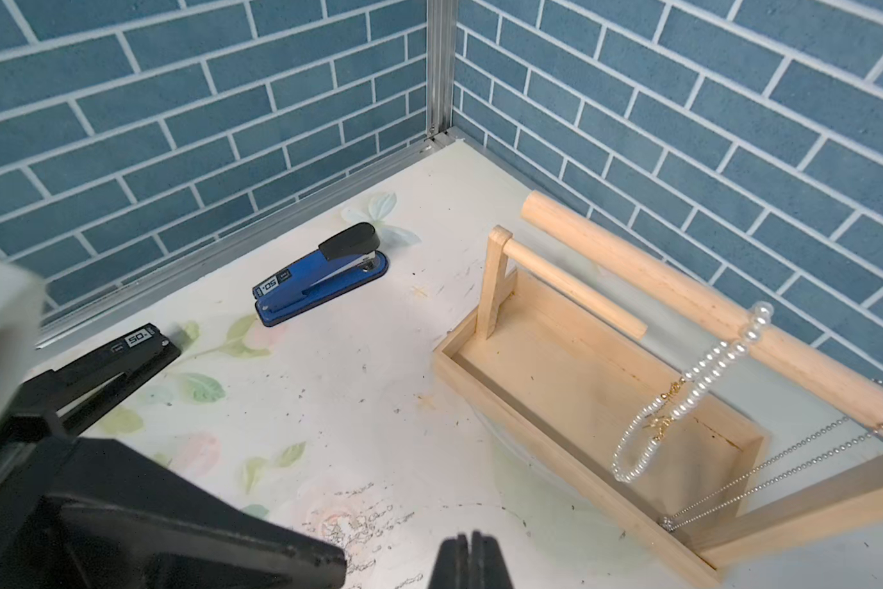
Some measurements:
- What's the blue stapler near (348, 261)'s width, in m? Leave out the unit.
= 0.055
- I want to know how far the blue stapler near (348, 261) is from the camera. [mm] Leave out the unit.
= 495
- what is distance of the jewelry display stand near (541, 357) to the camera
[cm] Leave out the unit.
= 48.8
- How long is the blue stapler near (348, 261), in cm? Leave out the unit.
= 14.4
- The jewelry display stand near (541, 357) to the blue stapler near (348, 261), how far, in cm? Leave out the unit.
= 24.1
